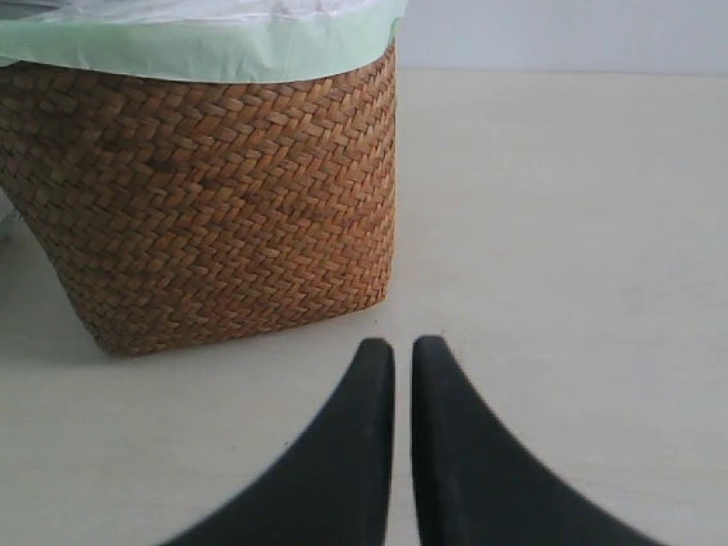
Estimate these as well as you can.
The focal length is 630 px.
Under 100 mm from my fingertips to the basket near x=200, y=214?
Answer: No
